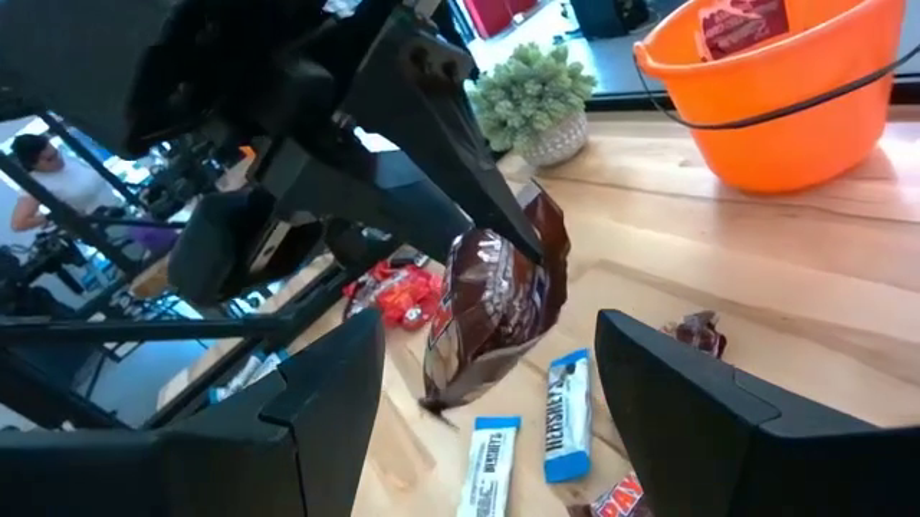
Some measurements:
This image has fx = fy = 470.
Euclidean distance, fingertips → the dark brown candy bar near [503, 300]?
around 11 millimeters
